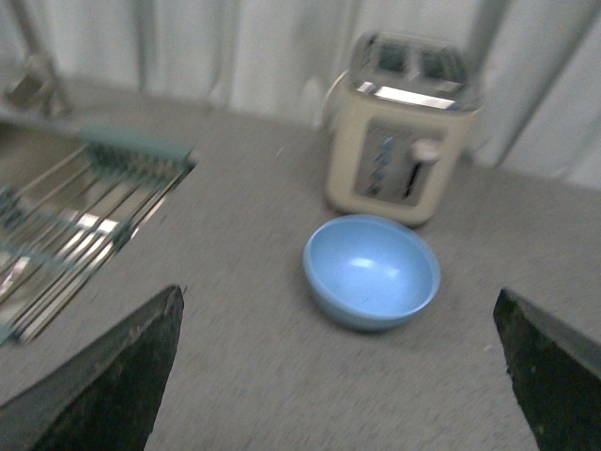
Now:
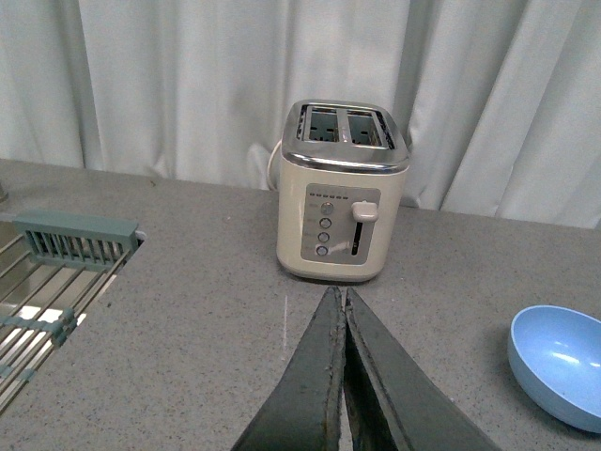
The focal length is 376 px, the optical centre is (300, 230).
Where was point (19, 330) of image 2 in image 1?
[81, 233]
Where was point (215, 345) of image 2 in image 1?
[261, 266]
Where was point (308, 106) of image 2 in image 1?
[378, 36]
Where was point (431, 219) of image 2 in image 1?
[488, 175]
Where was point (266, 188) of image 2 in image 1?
[320, 124]
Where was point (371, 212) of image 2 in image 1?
[432, 153]
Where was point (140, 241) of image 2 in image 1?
[193, 164]
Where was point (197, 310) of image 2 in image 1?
[246, 233]
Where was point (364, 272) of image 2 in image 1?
[415, 216]
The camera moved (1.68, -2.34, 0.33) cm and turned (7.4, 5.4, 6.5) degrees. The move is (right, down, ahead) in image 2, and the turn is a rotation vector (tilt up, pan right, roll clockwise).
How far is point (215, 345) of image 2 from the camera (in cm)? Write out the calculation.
Same point in image 1: (261, 266)
Lens distortion: small
Without the rotation = (261, 266) rotated by (-7.4, -5.4, -6.5) degrees = (231, 323)
Shift in y = 323 − 345 = -22 px
Pixels from centre = 323 − 230 = 93 px
Depth = (focal length × move down − pixels from centre × move ahead) / shift = (376 × (-2.34) − 93 × 0.33) / (-22) = (-879.84 − 30.69) / (-22) = -910.53 / (-22) = 41.4 cm
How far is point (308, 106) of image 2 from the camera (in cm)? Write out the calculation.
Same point in image 1: (378, 36)
Lens distortion: small
Without the rotation = (378, 36) rotated by (-7.4, -5.4, -6.5) degrees = (320, 91)
Shift in y = 91 − 106 = -15 px
Pixels from centre = 91 − 230 = -139 px
Depth = (focal length × move down − pixels from centre × move ahead) / shift = (376 × (-2.34) − (-139) × 0.33) / (-15) = (-879.84 − (-45.87)) / (-15) = -833.97 / (-15) = 55.6 cm
